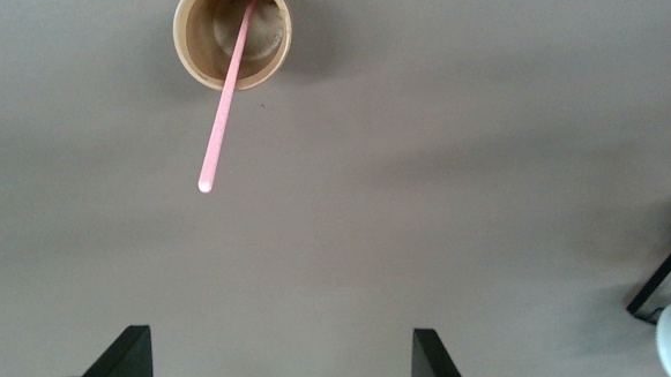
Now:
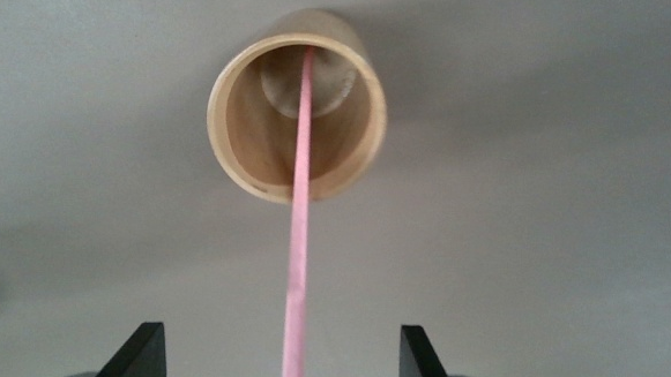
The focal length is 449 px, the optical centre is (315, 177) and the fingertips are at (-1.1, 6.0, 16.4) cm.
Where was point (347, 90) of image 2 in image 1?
[276, 43]
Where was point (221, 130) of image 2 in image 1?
[181, 32]
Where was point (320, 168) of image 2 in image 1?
[247, 75]
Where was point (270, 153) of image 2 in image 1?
[213, 67]
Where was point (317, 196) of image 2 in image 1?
[241, 87]
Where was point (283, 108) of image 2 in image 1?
[227, 49]
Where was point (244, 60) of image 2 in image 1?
out of view
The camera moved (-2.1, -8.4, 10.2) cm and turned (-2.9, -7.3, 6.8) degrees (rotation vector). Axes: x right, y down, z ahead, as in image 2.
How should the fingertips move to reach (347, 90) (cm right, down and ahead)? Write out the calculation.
Same point in image 1: (276, 43)
Lens distortion: small
With the camera's turn undone = (276, 43) rotated by (2.9, 7.3, -6.8) degrees = (316, 21)
Parallax in y = 21 − 90 = -69 px
Pixels from centre = 21 − 177 = -156 px
Depth = (focal length × move down − pixels from centre × move ahead) / parallax = (449 × (-8.4) − (-156) × 10.2) / (-69) = (-3771.6 − (-1591.2)) / (-69) = -2180.4 / (-69) = 31.6 cm
Right of the camera = (x − centre x) × depth / focal length = (347 − 315) × 31.6 / 449 = 2.3 cm
Down from the camera = (y − centre y) × depth / focal length = (90 − 177) × 31.6 / 449 = -6.1 cm
From the fingertips = (right, down, depth) − fingertips = (2.3, -6.1, 31.6) − (-1.1, 6.0, 16.4) = (3.4, -12.1, 15.2) cm
If I closed now, would that point be between the fingertips? no
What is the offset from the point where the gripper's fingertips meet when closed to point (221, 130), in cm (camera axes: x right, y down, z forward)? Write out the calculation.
Same point in image 1: (181, 32)
Lens distortion: small
With the camera's turn undone = (181, 32) rotated by (2.9, 7.3, -6.8) degrees = (222, 25)
Parallax in y = 25 − 130 = -105 px
Pixels from centre = 25 − 177 = -152 px
Depth = (focal length × move down − pixels from centre × move ahead) / parallax = (449 × (-8.4) − (-152) × 10.2) / (-105) = (-3771.6 − (-1550.4)) / (-105) = -2221.2 / (-105) = 21.2 cm
Right of the camera = (x − centre x) × depth / focal length = (221 − 315) × 21.2 / 449 = -4.4 cm
Down from the camera = (y − centre y) × depth / focal length = (130 − 177) × 21.2 / 449 = -2.2 cm
From the fingertips = (right, down, depth) − fingertips = (-4.4, -2.2, 21.2) − (-1.1, 6.0, 16.4) = (-3.3, -8.2, 4.8) cm
If I closed now, would that point be between the fingertips? no
